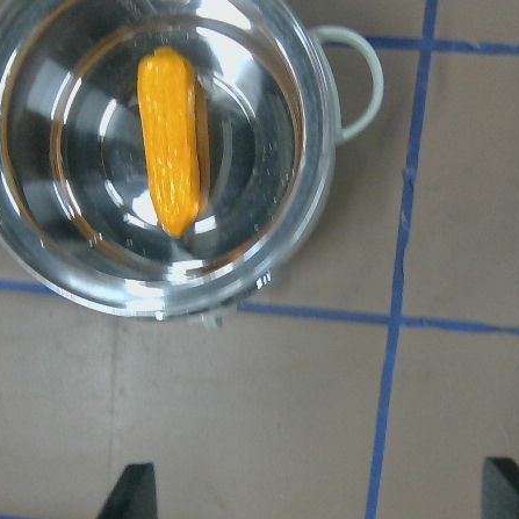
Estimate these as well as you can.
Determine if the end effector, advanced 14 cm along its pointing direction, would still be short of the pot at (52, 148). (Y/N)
Y
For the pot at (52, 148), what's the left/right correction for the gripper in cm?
17.8 cm to the left
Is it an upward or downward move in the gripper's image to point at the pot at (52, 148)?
Up
